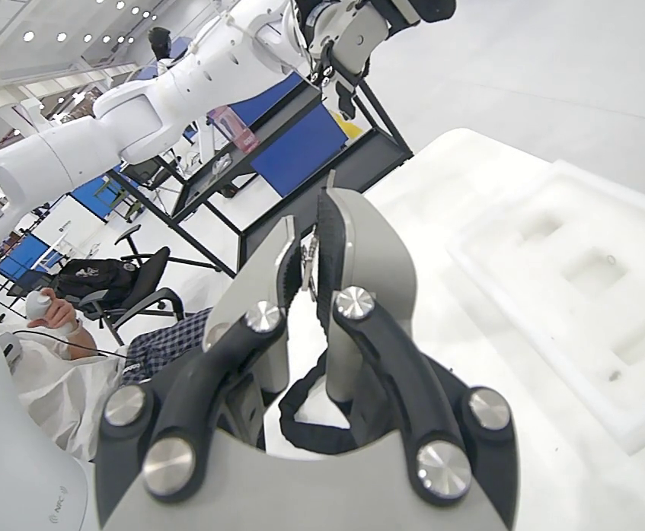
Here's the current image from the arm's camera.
how far away is point (30, 271) from the camera in this shot
I need it in m. 4.1
What's the camera depth reading for point (549, 140) in m? 1.4
depth check: point (606, 427) vs point (102, 292), which is farther point (102, 292)
For the log: distance between point (549, 140) and point (566, 149) in m? 0.1
I need the actual distance from point (102, 292) to point (30, 271), not the on-screen one. I need it in m. 3.0
Does point (221, 233) lie beyond 1.4 meters of the camera? Return a boolean. true
I want to know how far point (630, 287) is from the camera. I need it in m. 0.4
